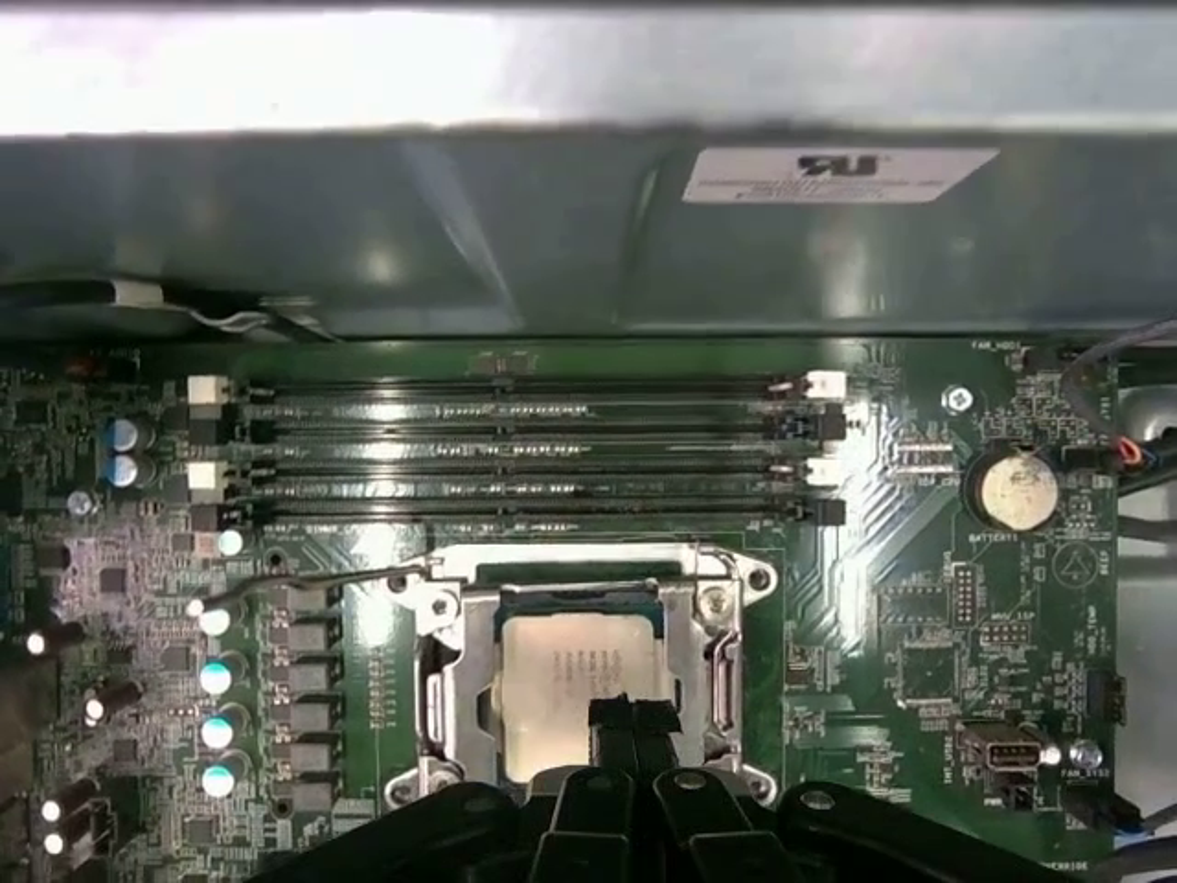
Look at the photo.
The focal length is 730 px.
**Question:** How much is the width of the coin battery?
**Answer:** 0.9 in

**Question:** Based on this photo, what's the distance between the cpu at pixel column 569, row 666 and the coin battery at pixel column 1012, row 486?
**Answer:** 4.9 in

